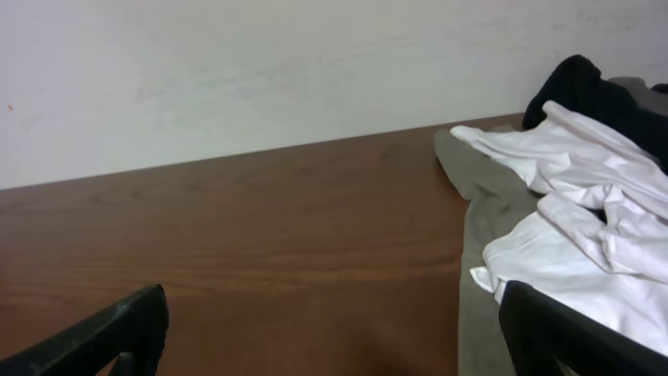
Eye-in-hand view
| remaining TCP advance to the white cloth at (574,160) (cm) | 26.3 |
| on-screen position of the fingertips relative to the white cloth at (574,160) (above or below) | below |
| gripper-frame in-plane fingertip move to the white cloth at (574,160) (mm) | right 255; down 50 |
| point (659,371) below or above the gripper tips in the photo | below |
